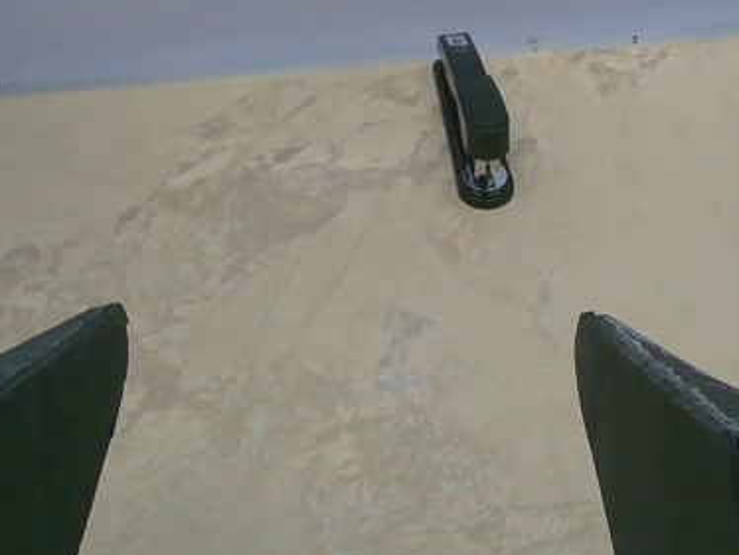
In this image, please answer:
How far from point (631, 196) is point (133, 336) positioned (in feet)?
1.045

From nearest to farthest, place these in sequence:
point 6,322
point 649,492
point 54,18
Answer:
point 649,492, point 6,322, point 54,18

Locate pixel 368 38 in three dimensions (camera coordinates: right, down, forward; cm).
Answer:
(-0.1, -19.5, 61.6)

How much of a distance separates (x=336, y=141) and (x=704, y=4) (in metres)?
0.328

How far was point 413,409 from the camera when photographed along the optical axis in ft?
1.349

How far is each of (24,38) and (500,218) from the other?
419 mm

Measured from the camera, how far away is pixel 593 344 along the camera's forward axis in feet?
0.454

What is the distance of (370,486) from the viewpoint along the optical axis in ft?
1.271

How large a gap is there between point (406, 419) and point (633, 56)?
349 mm

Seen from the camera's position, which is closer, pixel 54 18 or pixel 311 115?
pixel 311 115

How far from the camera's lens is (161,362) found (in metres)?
0.443

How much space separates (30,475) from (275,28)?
21.82 inches

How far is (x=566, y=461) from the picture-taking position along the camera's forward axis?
38.6cm

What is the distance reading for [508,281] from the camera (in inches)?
17.95

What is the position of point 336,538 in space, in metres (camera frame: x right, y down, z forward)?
(-0.015, 0.122, 0.374)

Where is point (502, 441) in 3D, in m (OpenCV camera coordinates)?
(0.068, 0.082, 0.396)

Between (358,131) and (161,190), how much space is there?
144 millimetres

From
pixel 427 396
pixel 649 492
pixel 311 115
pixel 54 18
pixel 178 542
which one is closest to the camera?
pixel 649 492

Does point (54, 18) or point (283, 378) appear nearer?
point (283, 378)

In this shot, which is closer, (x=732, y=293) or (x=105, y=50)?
(x=732, y=293)

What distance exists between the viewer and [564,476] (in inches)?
15.00

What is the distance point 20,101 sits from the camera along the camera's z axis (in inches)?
23.94

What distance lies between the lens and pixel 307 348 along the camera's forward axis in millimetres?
440
